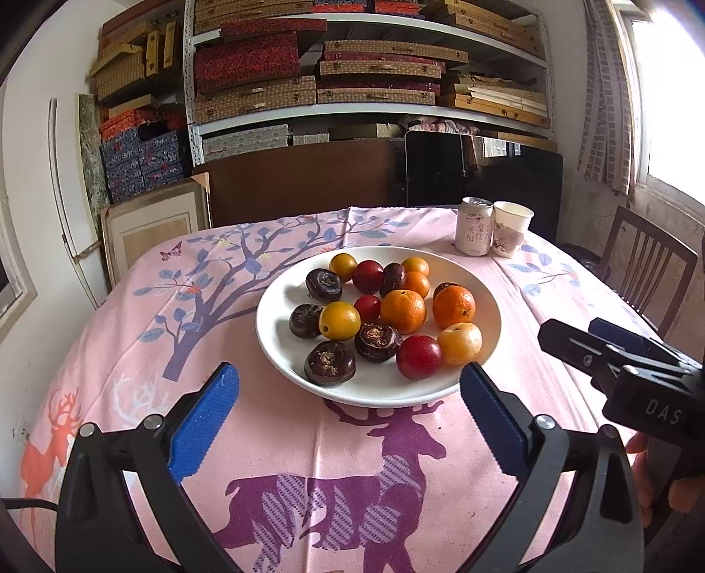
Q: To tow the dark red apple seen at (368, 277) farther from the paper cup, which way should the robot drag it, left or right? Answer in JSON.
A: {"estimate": "left"}
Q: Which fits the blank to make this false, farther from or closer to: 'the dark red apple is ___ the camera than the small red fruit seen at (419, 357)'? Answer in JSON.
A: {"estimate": "closer to"}
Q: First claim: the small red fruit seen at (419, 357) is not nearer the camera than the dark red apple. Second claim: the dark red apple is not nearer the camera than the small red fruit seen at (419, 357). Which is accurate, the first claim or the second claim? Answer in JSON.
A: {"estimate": "the second claim"}
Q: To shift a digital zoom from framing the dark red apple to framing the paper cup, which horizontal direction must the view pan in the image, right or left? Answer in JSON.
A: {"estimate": "right"}
